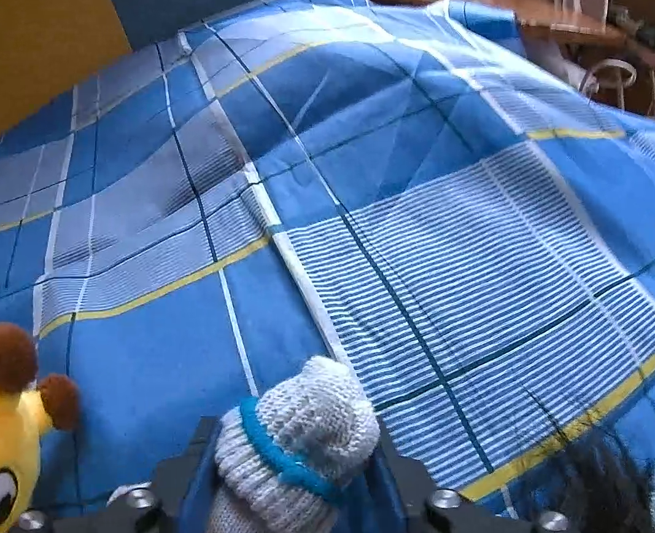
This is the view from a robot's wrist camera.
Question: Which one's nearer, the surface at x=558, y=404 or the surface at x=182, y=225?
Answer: surface at x=558, y=404

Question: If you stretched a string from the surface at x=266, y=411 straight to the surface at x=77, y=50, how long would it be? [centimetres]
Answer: 62

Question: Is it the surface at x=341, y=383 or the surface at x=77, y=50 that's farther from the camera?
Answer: surface at x=77, y=50

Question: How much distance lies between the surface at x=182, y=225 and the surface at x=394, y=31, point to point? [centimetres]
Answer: 26

